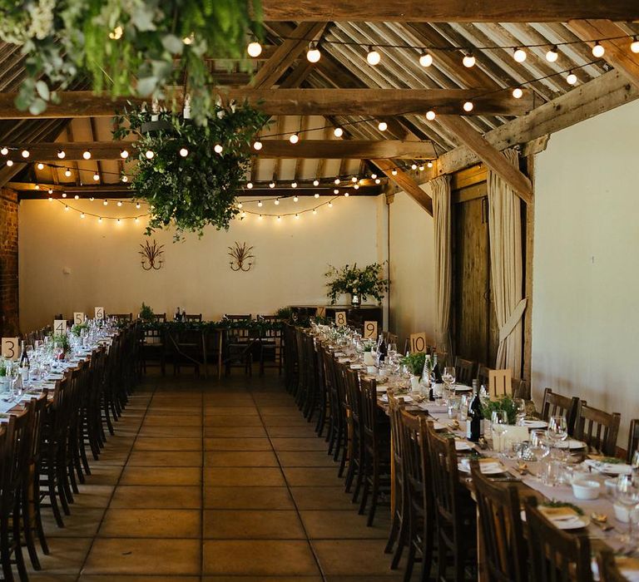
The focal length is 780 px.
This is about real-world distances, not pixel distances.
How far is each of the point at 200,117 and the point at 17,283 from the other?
51.1ft

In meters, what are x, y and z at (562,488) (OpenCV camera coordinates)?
(1.11, 0.90, 3.56)

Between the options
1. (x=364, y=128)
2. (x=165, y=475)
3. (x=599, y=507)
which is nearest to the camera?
(x=599, y=507)

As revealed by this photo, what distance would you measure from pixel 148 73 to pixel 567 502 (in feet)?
8.16

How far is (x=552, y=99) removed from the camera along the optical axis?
8328 mm

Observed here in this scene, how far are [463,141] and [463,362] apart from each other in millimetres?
3181

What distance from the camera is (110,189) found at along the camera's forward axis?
16375mm

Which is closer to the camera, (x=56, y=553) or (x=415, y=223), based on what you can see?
(x=56, y=553)

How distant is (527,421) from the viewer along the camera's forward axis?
488 centimetres

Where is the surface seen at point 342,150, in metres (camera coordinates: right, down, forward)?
(0.36, -2.18, 12.14)

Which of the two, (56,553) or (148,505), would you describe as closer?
(56,553)

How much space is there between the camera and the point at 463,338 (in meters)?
11.8

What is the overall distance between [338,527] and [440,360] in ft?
9.00

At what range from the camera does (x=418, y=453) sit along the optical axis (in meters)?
4.20

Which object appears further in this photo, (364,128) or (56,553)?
(364,128)

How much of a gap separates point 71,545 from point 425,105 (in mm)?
6198

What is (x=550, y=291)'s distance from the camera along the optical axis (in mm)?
8156

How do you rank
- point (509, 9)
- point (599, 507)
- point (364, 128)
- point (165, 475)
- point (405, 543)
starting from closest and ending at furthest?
point (599, 507)
point (405, 543)
point (509, 9)
point (165, 475)
point (364, 128)

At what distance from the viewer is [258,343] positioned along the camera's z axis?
12969mm

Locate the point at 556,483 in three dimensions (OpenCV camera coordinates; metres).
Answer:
(1.10, 0.89, 3.61)

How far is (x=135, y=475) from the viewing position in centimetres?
663

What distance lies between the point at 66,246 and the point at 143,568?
42.4 feet

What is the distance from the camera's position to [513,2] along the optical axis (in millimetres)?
5500
